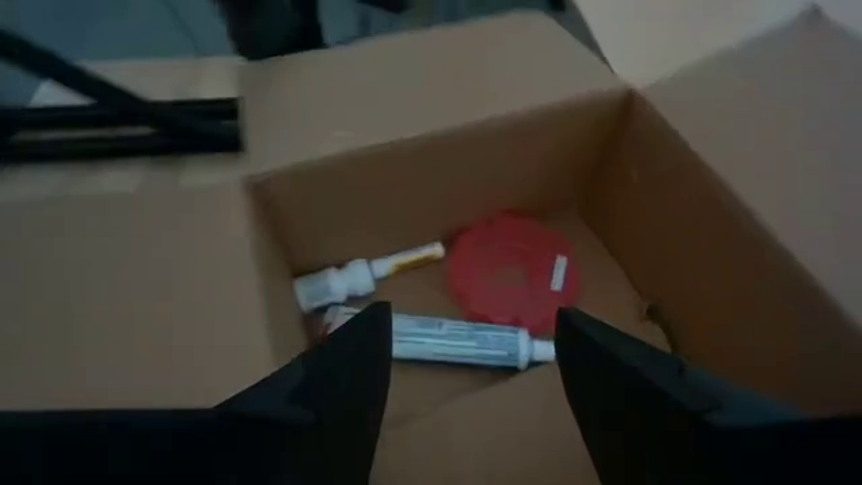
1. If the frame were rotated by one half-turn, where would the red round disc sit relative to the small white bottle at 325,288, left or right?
left
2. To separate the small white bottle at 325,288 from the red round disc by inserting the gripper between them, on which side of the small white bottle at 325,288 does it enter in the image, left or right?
right
